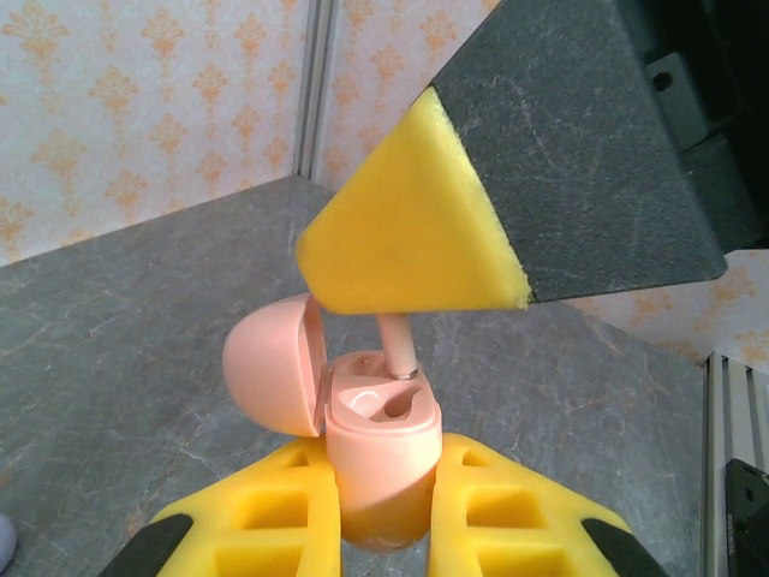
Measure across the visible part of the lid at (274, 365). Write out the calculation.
Physical size ≈ 2.1 cm
Edges: (274, 303), (274, 429)
Size in pixels = 429 - 303 = 126 px
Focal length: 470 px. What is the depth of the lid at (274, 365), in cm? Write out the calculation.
Distance = focal length * physical size / size in pixels = 470 * 2.1 / 126 = 7.8 cm
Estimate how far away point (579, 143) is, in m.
0.067
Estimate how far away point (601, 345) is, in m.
0.606
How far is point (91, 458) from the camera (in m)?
0.351
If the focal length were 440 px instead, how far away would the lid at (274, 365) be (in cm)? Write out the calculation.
Distance = focal length * physical size / size in pixels = 440 * 2.1 / 126 = 7.3 cm
